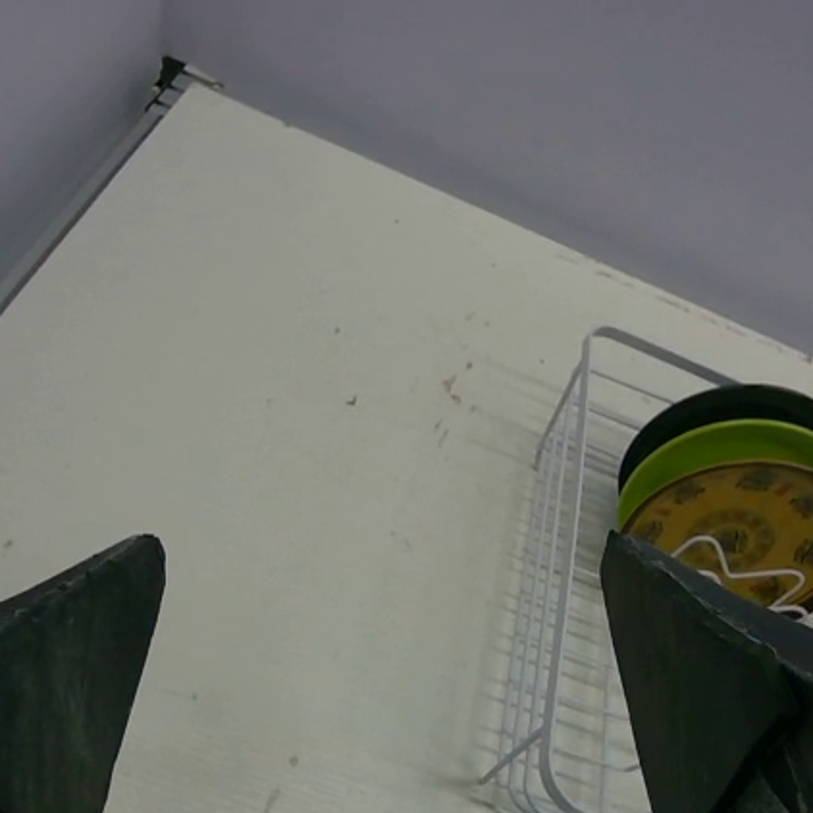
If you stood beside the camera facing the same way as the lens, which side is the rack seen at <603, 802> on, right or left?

right

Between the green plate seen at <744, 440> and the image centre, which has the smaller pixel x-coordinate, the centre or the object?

the centre

